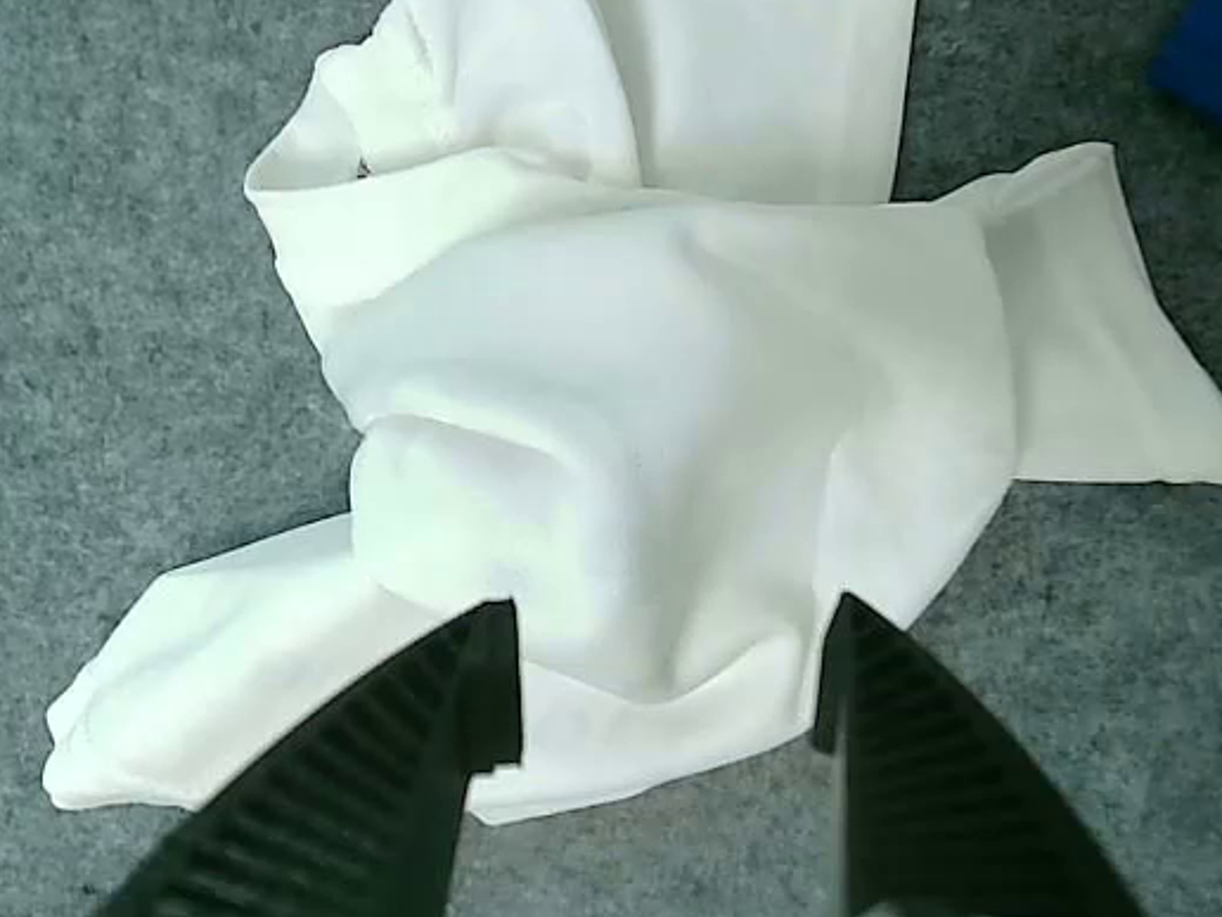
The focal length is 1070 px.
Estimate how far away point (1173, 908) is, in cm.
24.9
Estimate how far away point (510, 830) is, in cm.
28.2
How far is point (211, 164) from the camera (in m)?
0.278
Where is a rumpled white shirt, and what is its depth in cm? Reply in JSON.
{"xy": [657, 375], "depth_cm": 19.5}
